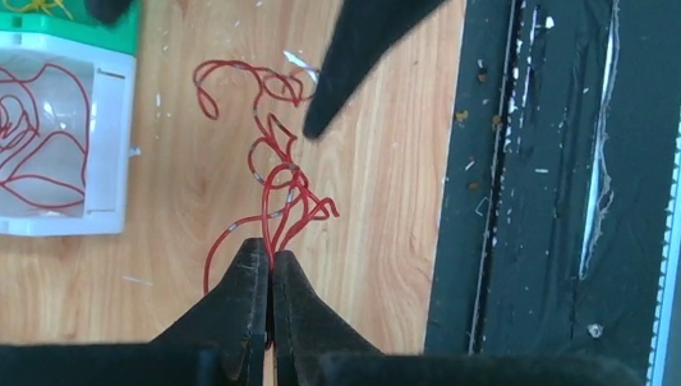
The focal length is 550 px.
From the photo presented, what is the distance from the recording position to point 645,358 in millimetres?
415

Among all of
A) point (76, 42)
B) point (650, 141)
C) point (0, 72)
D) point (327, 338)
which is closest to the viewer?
point (327, 338)

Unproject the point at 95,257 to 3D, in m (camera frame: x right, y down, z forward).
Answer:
(-0.180, 0.047, 0.386)

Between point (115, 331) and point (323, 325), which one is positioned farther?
point (115, 331)

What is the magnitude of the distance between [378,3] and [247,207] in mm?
301

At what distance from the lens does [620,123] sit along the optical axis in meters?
0.410

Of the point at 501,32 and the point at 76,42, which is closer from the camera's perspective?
the point at 76,42

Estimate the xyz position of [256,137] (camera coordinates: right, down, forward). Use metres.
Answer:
(-0.062, -0.040, 0.394)

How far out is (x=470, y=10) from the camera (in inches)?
16.05

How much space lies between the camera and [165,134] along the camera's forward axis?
0.388 meters

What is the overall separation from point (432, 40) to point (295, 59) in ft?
0.321

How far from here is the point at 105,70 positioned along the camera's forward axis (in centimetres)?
34.0

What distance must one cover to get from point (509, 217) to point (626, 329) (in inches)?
4.45

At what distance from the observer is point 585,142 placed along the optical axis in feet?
1.347

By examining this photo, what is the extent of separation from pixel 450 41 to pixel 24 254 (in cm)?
34.6

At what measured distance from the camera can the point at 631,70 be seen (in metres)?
0.410

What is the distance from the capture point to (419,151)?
0.403 meters

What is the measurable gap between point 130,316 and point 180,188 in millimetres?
101

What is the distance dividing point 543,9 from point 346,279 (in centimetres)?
23.7

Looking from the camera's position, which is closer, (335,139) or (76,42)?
(76,42)

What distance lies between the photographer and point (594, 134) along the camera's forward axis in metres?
0.411

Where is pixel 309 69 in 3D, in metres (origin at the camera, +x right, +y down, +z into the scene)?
(-0.023, -0.088, 0.396)

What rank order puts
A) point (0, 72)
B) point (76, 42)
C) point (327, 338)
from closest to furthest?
point (327, 338)
point (76, 42)
point (0, 72)
